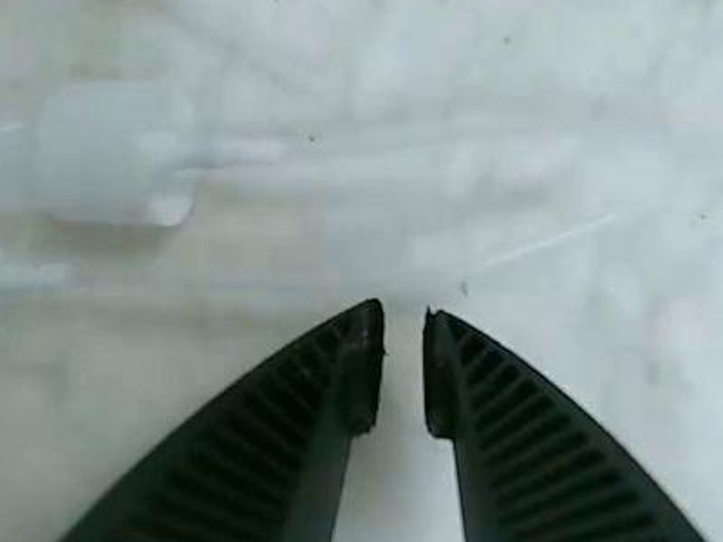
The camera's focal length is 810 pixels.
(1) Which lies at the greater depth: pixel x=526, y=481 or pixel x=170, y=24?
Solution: pixel x=170, y=24
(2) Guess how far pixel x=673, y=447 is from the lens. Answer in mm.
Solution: approx. 137 mm
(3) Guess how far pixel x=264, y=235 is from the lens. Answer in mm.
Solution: approx. 153 mm
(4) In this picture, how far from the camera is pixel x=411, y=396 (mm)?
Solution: approx. 148 mm
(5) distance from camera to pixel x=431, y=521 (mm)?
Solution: approx. 148 mm
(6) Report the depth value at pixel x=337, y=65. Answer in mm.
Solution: approx. 148 mm
